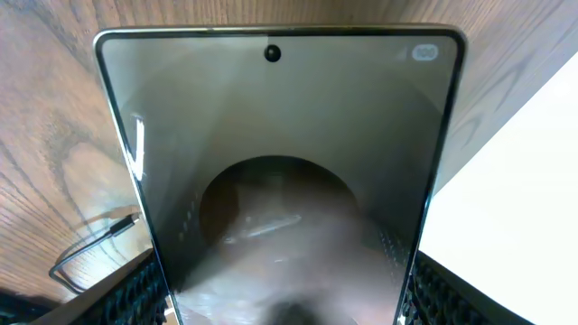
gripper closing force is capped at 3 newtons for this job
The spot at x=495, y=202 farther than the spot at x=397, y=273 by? Approx. 17.7 inches.
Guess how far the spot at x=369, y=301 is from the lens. Approx. 4.1 inches.
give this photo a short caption gripper over a phone on a wooden surface
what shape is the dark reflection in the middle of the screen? roughly round
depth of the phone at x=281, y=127 Approx. 3.0 inches.
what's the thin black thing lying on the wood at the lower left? a cable
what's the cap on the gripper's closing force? 3 newtons
